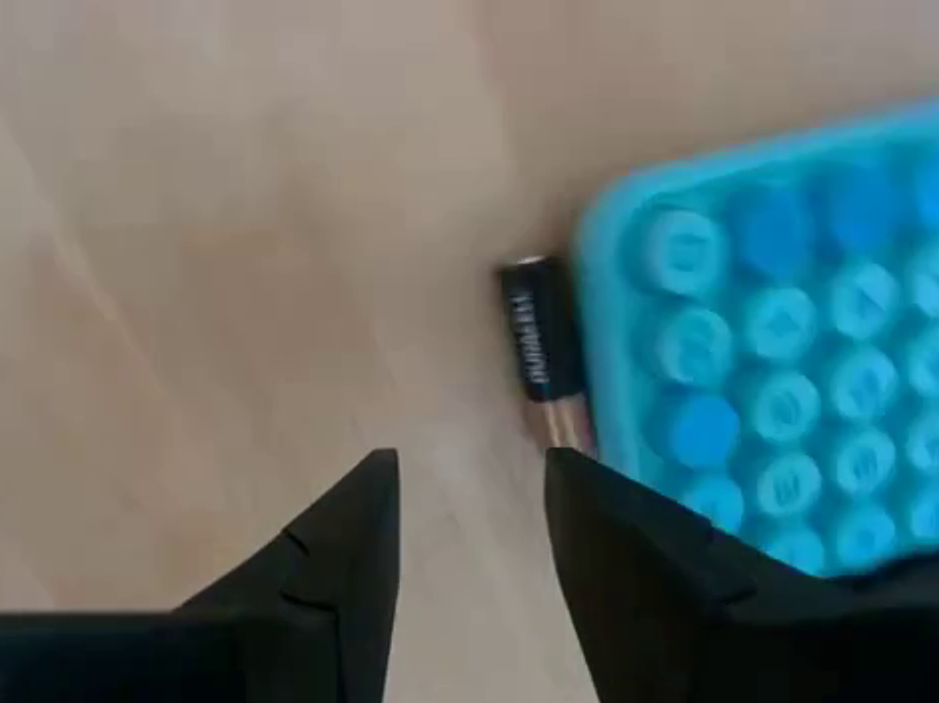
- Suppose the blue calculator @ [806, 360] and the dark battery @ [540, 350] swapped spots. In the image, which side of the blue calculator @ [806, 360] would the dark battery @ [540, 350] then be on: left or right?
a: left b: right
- b
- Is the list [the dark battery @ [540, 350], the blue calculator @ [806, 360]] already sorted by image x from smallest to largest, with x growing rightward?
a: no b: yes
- b
